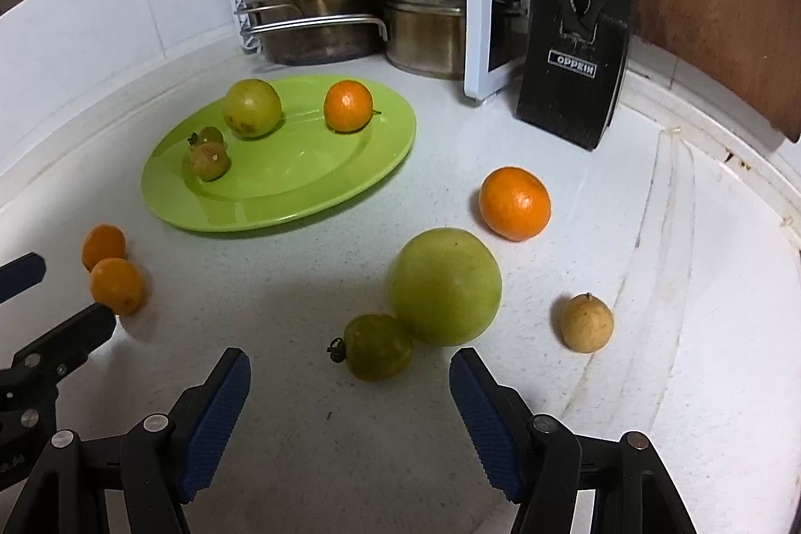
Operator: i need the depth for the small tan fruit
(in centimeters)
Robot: 12.4 centimetres
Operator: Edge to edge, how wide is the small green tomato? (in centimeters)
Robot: 2.8 centimetres
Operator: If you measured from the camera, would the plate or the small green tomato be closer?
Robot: the small green tomato
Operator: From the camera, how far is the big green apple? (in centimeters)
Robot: 12.7 centimetres
